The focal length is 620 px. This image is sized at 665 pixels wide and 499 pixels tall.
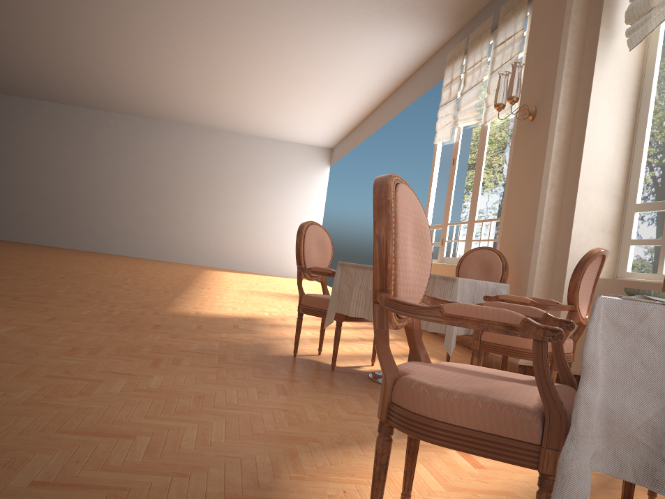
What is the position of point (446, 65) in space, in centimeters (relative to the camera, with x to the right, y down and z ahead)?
(153, -246, 834)

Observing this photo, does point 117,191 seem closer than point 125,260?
No

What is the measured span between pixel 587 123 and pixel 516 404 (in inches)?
132

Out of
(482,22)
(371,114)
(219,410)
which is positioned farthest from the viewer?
(371,114)

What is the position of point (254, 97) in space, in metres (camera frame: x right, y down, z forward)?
(-1.72, -3.35, 13.68)

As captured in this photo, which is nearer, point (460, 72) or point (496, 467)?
point (496, 467)

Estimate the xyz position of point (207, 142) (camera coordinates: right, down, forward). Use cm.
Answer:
(-364, -310, 1805)

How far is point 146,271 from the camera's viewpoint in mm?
11458

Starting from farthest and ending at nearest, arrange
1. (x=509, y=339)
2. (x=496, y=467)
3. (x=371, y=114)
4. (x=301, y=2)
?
(x=371, y=114), (x=301, y=2), (x=509, y=339), (x=496, y=467)

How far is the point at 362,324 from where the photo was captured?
6.99m

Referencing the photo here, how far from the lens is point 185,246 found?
58.9 feet

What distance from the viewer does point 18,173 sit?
17197 millimetres

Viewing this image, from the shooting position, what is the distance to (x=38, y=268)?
878 centimetres

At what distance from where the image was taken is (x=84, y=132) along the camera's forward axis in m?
17.5

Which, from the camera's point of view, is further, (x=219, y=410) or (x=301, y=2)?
(x=301, y=2)

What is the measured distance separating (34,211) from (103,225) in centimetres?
189

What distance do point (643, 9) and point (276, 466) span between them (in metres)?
3.67

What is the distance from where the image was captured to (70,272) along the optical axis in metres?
8.80

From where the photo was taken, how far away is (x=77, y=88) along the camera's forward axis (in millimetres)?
15144

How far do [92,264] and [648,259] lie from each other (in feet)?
32.3

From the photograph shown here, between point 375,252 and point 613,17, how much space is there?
3.58 meters

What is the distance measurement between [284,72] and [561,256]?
329 inches

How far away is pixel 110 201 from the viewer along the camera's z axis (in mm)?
17600
